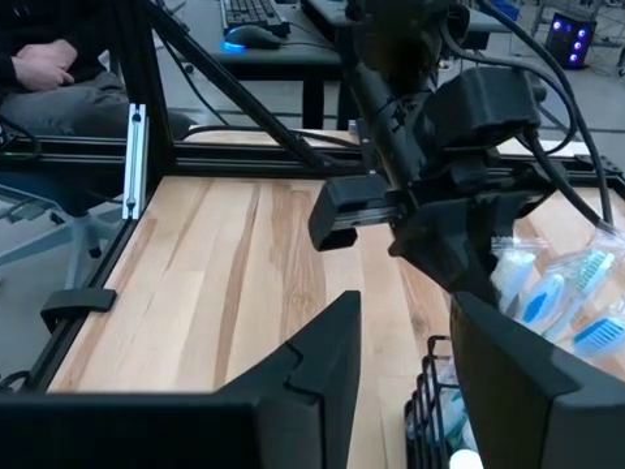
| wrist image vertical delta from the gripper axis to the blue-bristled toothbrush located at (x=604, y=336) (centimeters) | down by 7 |
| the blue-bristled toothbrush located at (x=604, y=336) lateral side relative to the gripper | right |
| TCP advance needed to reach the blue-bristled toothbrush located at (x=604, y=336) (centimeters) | 9 |
